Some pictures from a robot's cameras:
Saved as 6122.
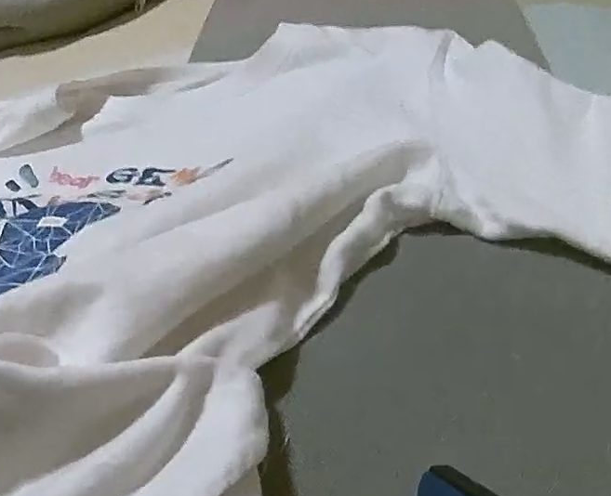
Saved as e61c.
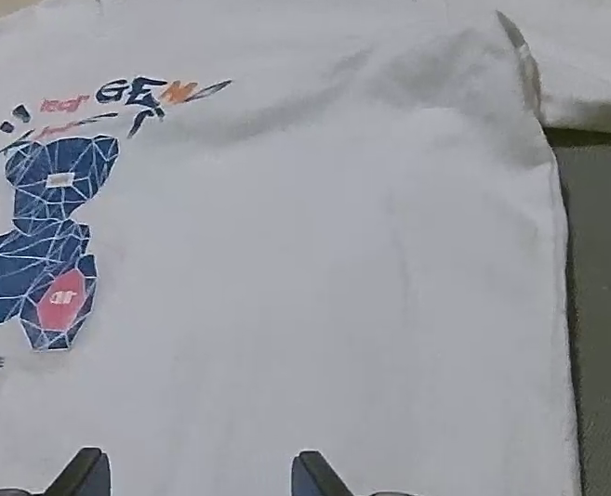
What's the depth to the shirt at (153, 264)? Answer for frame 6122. 240 millimeters.
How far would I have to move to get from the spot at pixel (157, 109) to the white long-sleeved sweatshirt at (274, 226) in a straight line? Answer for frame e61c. 110 millimeters
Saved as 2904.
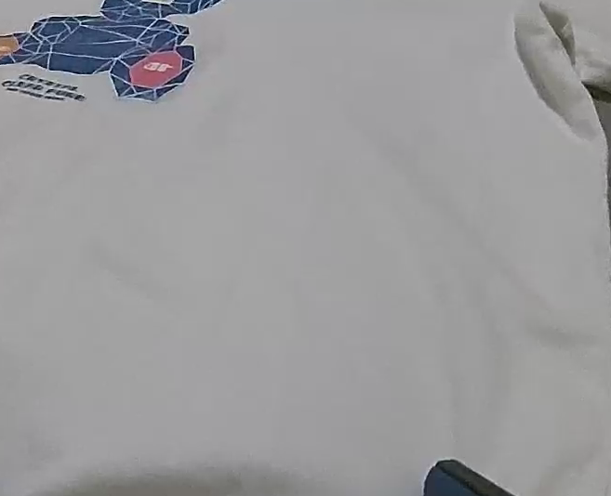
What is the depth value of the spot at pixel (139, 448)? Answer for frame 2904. Estimated at 148 millimeters.
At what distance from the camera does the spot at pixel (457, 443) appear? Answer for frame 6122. Approximately 221 millimeters.
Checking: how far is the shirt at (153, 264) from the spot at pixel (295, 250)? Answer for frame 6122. It comes to 59 millimeters.
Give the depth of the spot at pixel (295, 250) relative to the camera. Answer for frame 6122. It's roughly 272 millimeters from the lens.
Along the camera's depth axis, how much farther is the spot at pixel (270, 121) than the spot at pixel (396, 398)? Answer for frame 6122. Close to 142 millimeters.
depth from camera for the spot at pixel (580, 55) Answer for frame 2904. It's 308 millimeters away.
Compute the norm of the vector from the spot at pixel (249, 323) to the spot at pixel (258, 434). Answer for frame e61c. The distance is about 39 millimeters.
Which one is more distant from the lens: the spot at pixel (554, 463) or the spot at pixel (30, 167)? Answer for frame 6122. The spot at pixel (30, 167) is farther.
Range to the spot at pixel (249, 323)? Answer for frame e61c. Its depth is about 219 millimeters.
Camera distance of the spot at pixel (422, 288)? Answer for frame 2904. Depth: 193 millimeters.
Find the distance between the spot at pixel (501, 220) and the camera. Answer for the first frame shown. The depth is 288 millimeters.
